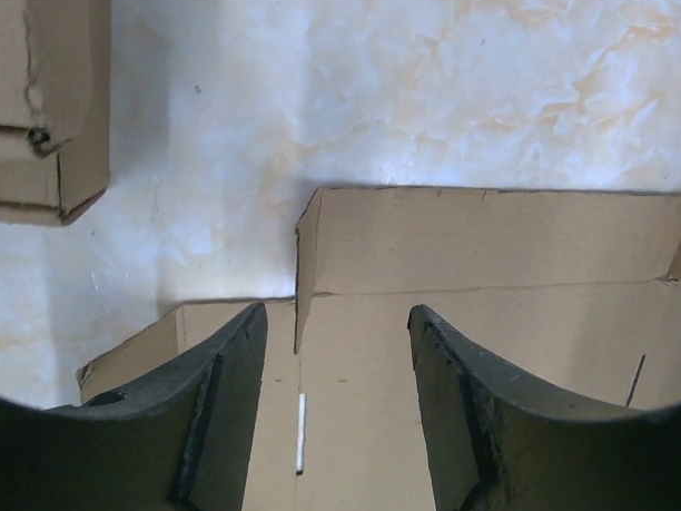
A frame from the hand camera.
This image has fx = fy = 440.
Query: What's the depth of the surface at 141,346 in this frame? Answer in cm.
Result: 21 cm.
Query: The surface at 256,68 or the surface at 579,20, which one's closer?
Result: The surface at 256,68.
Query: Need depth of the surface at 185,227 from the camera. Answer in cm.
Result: 20 cm.
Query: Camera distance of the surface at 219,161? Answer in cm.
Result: 20 cm.
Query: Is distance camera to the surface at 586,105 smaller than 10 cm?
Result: No.
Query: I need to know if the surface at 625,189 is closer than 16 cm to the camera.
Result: No.
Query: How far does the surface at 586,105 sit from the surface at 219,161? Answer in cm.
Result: 20 cm.
